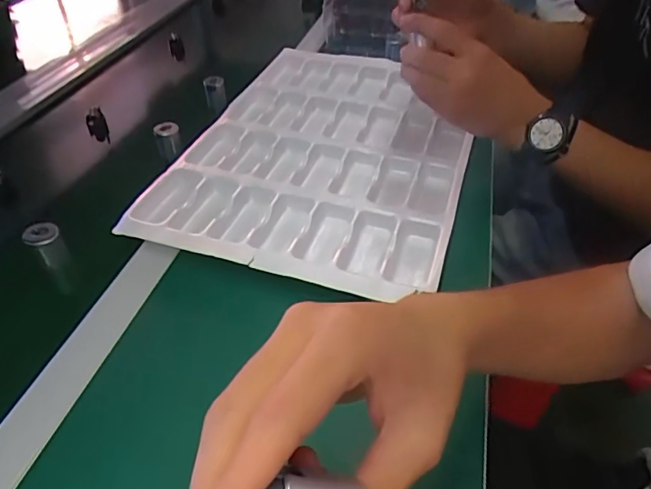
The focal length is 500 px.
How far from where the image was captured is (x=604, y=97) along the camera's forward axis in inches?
22.47

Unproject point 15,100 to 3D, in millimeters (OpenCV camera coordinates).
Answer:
(-654, -304, 1053)

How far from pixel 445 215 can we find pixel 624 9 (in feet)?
1.173

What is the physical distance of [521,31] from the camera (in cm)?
69.8

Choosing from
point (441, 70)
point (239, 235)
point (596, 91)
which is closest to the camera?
point (441, 70)

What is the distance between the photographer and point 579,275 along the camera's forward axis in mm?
366

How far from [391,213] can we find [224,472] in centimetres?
37.2

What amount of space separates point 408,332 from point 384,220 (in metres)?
0.307

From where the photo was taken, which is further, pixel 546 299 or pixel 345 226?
pixel 345 226

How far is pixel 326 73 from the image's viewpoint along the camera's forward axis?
734mm

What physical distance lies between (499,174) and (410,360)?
424 millimetres

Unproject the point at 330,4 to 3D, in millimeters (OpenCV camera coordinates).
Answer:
(8, -396, 829)

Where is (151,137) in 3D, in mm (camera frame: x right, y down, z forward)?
(-213, -131, 614)

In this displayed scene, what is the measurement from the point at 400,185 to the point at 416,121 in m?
0.126

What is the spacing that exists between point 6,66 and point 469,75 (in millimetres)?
1066

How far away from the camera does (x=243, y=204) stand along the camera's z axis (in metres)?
0.533

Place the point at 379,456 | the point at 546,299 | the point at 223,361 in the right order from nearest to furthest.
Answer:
the point at 379,456
the point at 546,299
the point at 223,361

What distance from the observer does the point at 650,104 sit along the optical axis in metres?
0.516

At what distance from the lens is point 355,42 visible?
0.857 m

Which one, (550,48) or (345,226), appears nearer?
(345,226)

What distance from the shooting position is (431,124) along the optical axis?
648mm

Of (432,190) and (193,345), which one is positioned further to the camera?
(432,190)

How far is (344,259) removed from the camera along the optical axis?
46.3 centimetres
